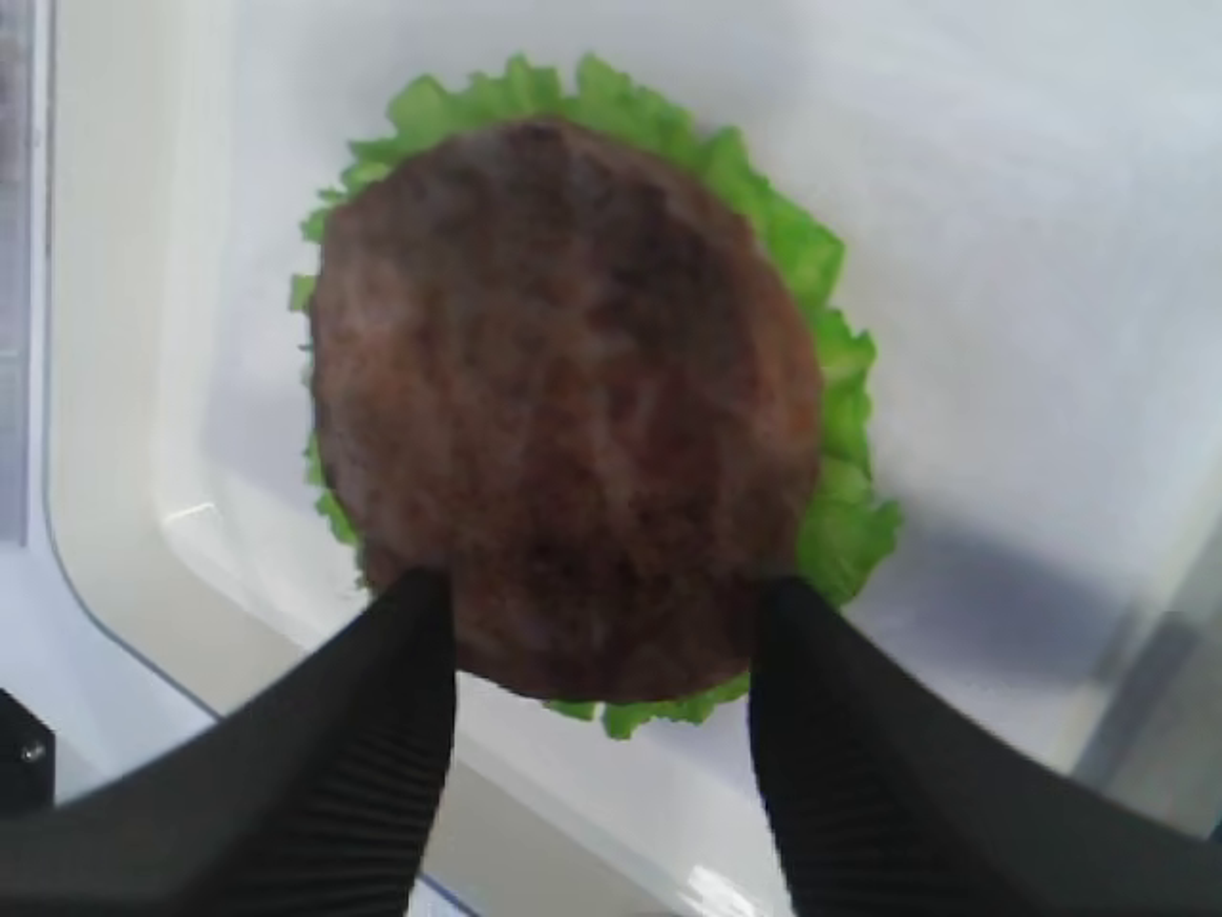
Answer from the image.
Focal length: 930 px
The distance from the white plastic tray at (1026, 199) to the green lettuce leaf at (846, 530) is 2.1 in.
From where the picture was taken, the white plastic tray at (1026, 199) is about 5.3 in away.
